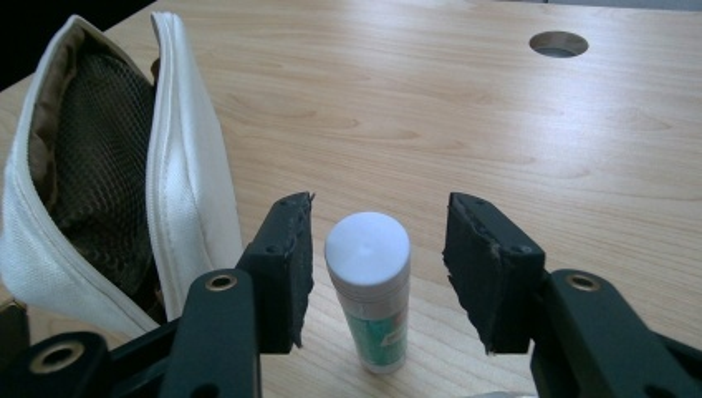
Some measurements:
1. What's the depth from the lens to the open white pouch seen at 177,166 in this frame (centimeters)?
12.9 centimeters.
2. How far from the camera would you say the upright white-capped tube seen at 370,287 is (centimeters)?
10.1 centimeters.
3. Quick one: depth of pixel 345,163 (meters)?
0.266 meters.
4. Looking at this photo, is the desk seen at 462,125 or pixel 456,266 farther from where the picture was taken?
The desk seen at 462,125.
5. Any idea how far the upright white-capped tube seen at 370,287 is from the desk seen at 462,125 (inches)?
8.3 inches.
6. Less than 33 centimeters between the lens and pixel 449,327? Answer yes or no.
Yes.
